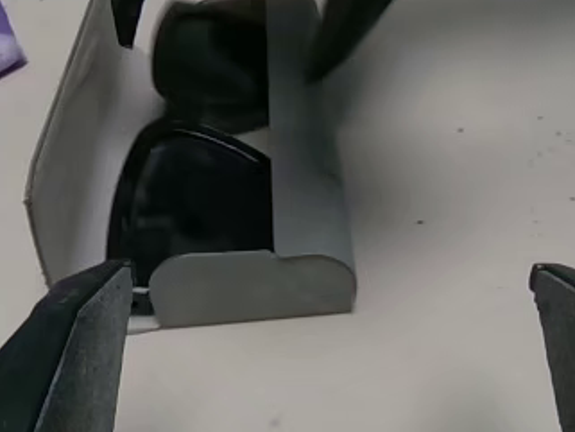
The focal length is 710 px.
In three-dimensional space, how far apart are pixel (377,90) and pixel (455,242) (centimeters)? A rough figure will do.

~9 centimeters

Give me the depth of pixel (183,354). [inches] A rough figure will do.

I'd estimate 8 inches.

